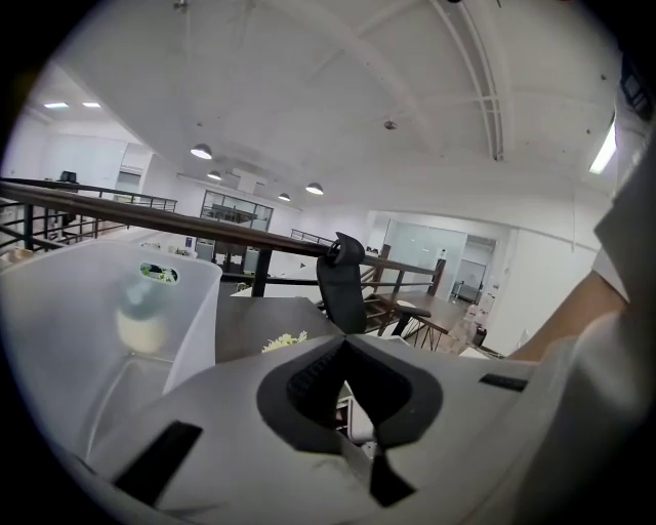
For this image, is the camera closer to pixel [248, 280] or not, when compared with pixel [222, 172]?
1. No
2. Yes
2
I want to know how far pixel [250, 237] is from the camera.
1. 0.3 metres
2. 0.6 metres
2
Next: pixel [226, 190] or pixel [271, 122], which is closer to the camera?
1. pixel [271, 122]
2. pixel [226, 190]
1
